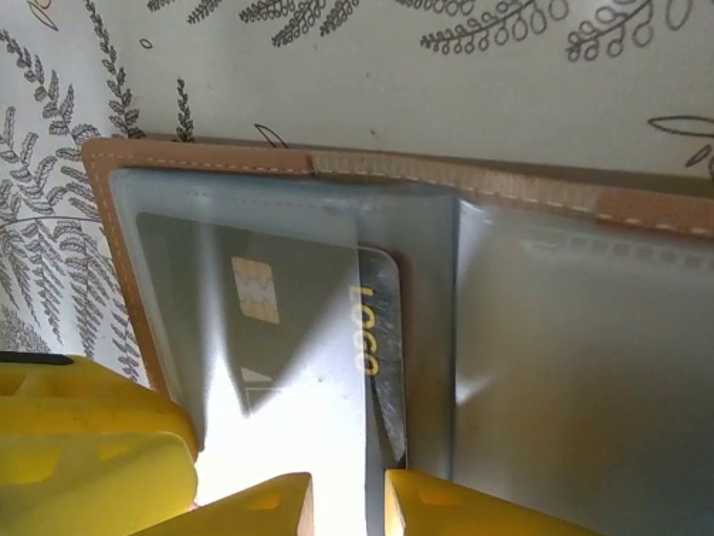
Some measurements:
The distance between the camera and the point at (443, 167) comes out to 3 inches.
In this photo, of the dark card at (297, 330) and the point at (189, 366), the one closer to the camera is the dark card at (297, 330).
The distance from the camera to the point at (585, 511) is 3 inches.
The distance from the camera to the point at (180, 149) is 4 inches.
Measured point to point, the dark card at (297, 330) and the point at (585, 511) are 2 inches apart.
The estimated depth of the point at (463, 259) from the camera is 3 inches.
